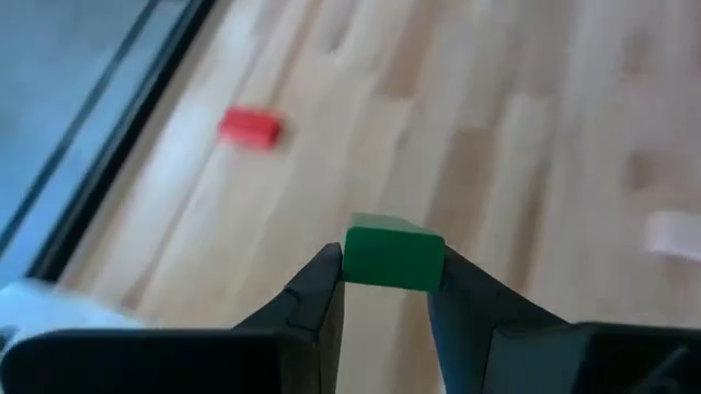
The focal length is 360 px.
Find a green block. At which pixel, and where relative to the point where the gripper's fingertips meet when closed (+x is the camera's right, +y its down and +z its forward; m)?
(395, 255), offset (0.000, -0.006, -0.023)

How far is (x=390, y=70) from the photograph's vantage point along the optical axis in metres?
0.361

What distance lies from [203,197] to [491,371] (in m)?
0.331

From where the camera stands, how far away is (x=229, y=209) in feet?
1.109

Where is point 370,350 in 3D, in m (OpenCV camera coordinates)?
(0.014, 0.117, 0.274)

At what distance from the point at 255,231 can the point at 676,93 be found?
1.264 ft

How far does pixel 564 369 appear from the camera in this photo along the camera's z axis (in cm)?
4.9

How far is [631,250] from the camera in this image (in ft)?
0.871

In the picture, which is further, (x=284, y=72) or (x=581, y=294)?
(x=284, y=72)

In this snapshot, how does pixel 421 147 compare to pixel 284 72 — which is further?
pixel 284 72

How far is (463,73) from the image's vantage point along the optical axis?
0.344 m

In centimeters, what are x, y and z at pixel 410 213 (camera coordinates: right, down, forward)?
(4.9, 1.2, 30.6)

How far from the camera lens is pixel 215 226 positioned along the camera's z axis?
0.335 meters

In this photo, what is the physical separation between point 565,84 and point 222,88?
1.135 feet

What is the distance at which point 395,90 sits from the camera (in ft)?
1.152

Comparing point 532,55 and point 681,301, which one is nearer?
point 681,301

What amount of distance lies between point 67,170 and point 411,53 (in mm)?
435

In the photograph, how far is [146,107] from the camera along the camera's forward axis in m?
0.391
